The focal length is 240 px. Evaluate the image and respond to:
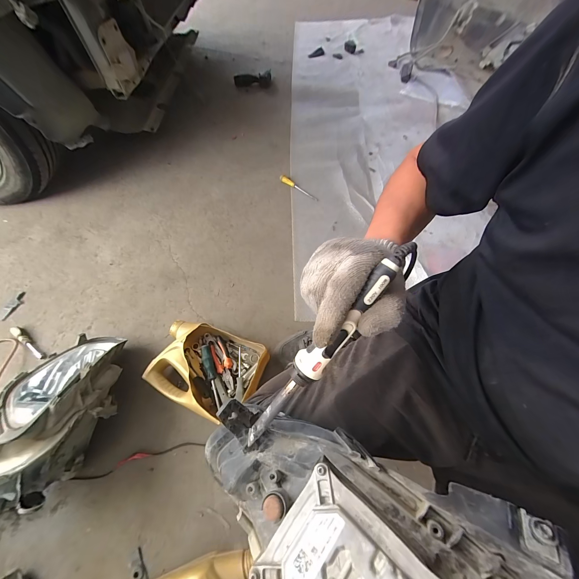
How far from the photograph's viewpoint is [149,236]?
943 millimetres

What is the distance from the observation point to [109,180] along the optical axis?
1.122 m

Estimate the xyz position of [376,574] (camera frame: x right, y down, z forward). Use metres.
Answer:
(0.062, 0.203, 0.174)

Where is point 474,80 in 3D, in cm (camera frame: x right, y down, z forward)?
(104.6, -118.0, 138.0)

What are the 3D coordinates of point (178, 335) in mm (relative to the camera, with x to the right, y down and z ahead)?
(-309, 127, 677)

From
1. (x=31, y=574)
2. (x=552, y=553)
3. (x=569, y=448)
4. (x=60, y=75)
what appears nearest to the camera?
(x=552, y=553)

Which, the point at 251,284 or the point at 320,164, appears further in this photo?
the point at 320,164

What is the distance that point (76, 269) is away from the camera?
2.899 feet

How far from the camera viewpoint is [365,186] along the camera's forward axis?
1045mm

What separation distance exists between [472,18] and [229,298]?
2.108 m

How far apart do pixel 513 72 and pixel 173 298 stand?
87.2 cm

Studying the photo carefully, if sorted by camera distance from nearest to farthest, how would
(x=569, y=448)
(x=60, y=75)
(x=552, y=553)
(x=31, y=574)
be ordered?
(x=552, y=553) → (x=569, y=448) → (x=31, y=574) → (x=60, y=75)

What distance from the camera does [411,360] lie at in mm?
328

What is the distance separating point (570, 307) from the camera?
0.203 metres

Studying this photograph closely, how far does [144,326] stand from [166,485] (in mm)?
433

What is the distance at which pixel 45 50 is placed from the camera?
0.834 metres

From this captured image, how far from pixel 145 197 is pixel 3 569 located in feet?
3.647

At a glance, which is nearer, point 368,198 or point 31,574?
point 31,574

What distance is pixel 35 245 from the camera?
93.5cm

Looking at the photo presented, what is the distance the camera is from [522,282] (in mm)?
233

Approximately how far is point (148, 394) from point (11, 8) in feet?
3.329

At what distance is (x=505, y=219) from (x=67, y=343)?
3.518ft

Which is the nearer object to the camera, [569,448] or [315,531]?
[315,531]
